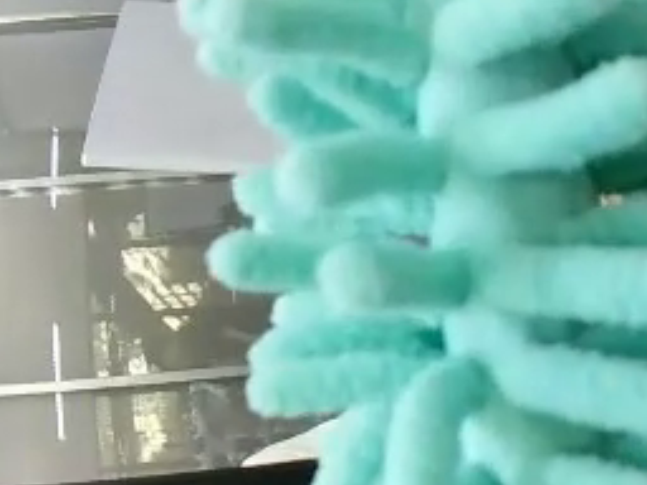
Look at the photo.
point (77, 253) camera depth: 2.66 m
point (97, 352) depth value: 2.58 m
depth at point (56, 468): 2.44 m
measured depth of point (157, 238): 2.70 m
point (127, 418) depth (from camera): 2.52 m
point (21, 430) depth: 2.47 m
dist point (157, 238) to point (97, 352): 0.38 m
